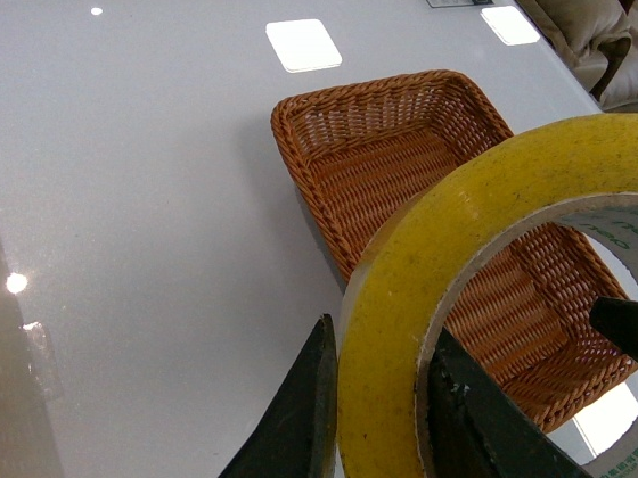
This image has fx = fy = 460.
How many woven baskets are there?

There is one woven basket.

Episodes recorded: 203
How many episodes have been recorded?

203 episodes have been recorded.

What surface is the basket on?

It is on a smooth, light grey tabletop.

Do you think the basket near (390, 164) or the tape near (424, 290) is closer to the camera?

tape

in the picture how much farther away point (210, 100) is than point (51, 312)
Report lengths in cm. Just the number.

14

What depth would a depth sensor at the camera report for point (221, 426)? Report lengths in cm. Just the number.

35

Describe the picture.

A gripper holds a large yellow ring, which looks like a roll of tape, over a grey table with an empty brown woven basket on it.

